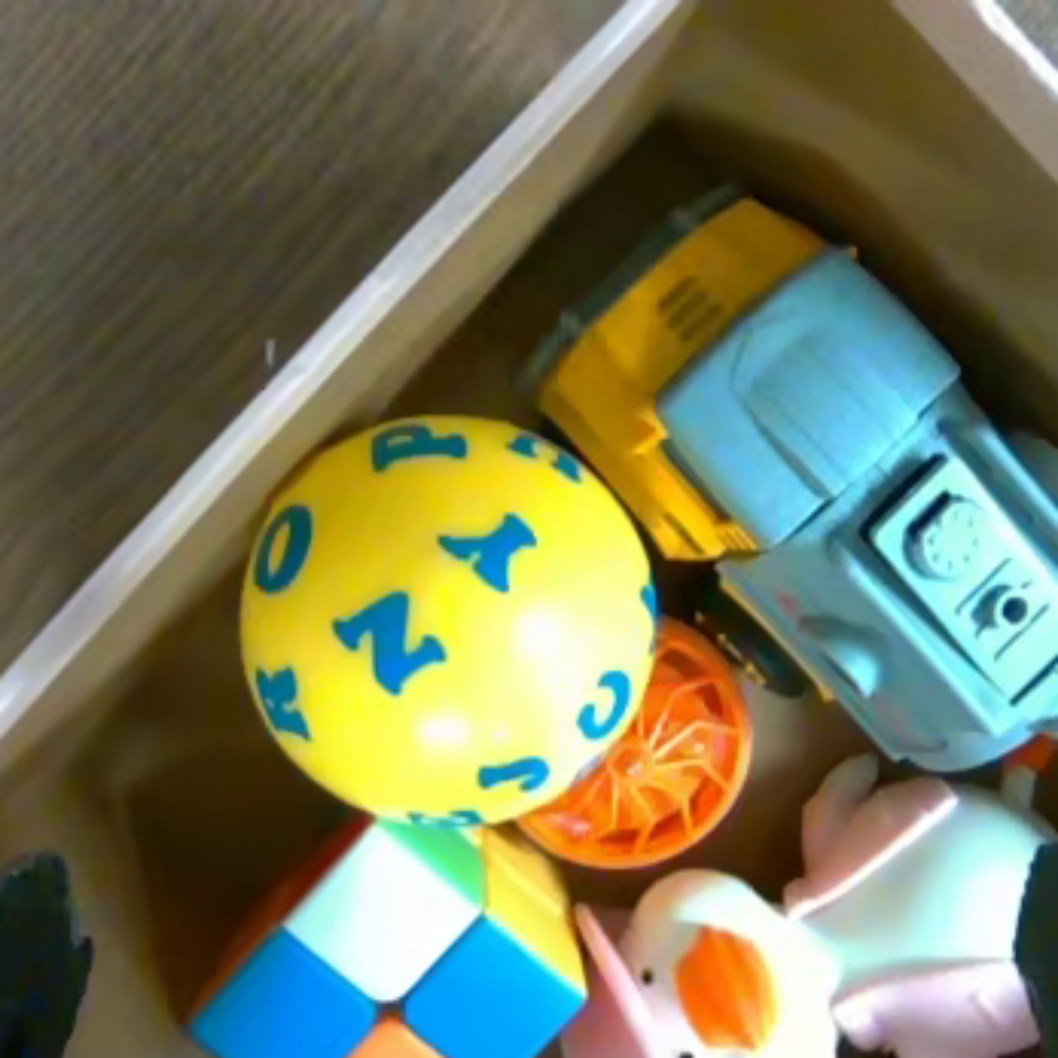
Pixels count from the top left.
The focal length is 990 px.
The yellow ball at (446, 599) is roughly 2.4 in across.
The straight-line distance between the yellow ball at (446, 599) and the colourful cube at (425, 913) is 2.6 in.
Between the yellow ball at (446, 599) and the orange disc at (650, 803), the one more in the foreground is the yellow ball.
